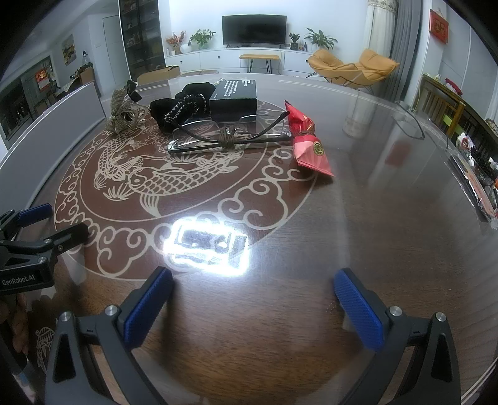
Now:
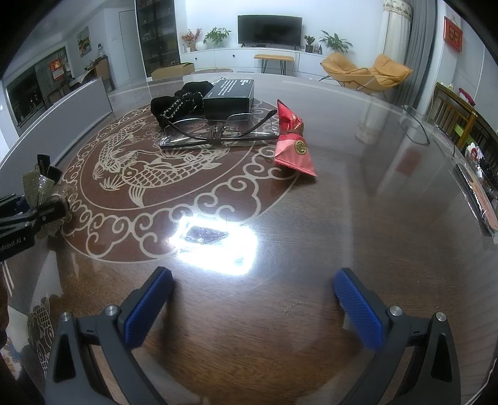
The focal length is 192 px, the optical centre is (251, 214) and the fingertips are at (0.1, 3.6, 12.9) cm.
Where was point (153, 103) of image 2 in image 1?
[153, 106]
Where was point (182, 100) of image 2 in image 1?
[184, 103]
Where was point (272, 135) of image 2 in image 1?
[284, 136]
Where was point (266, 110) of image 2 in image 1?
[271, 110]
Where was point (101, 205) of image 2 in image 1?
[109, 217]
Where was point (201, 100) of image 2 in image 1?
[203, 102]
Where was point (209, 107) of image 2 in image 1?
[215, 109]
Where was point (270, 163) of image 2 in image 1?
[286, 164]
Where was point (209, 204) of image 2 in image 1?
[235, 210]
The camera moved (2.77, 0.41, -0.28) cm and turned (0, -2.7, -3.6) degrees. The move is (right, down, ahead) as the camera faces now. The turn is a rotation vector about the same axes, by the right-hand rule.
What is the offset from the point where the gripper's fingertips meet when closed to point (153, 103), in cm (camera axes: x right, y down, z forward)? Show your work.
Match in image 1: (153, 106)
Lens distortion: too large to triangulate
Estimated depth ≈ 20.9 cm
Right of the camera ≈ -13.7 cm
Down from the camera ≈ -15.4 cm
From the fingertips = (right, down, depth) − fingertips = (-13.7, -15.4, 20.9) − (0.1, 3.6, 12.9) = (-13.8, -19.0, 8.0) cm
Would closing now pinch that exact spot? no
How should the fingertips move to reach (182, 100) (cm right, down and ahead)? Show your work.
Match in image 1: (184, 103)
Lens distortion: too large to triangulate
Estimated depth ≈ 21.3 cm
Right of the camera ≈ -9.3 cm
Down from the camera ≈ -15.3 cm
From the fingertips = (right, down, depth) − fingertips = (-9.3, -15.3, 21.3) − (0.1, 3.6, 12.9) = (-9.4, -18.9, 8.4) cm
Would closing now pinch that exact spot? no
